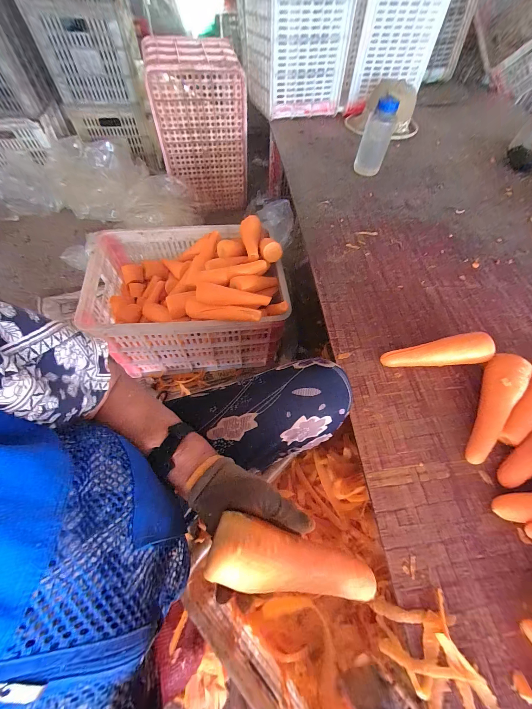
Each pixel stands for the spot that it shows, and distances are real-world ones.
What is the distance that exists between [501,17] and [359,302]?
190.4 centimetres

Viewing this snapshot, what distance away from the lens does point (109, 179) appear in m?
1.070

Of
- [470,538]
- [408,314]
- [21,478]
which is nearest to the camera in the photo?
[21,478]

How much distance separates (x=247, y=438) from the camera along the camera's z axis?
1.173 ft

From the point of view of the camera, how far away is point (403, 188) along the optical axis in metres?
0.774

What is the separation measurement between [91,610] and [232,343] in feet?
1.865

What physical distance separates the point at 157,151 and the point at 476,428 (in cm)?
157.2

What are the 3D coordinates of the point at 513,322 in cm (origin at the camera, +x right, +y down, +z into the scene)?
(52.7, -6.8, 54.9)

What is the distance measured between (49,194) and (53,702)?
1522 millimetres

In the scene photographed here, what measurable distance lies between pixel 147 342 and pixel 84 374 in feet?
1.345

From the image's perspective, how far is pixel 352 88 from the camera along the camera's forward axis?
98.7 cm

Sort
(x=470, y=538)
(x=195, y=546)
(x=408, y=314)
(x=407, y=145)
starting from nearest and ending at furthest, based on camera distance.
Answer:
1. (x=470, y=538)
2. (x=195, y=546)
3. (x=408, y=314)
4. (x=407, y=145)

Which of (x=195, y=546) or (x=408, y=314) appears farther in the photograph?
(x=408, y=314)

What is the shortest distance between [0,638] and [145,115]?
161.1 cm

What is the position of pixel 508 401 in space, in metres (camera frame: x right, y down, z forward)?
(0.385, 0.074, 0.409)

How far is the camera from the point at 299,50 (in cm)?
87.2

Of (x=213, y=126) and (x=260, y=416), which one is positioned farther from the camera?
(x=213, y=126)

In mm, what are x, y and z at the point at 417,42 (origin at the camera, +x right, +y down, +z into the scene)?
(525, -1083, 895)

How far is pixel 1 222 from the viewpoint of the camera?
1.123m

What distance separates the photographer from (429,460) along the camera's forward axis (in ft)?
1.311

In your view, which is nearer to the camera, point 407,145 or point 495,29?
point 407,145

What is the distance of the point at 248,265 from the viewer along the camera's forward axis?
63.5 centimetres

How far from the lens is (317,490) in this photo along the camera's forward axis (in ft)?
1.678
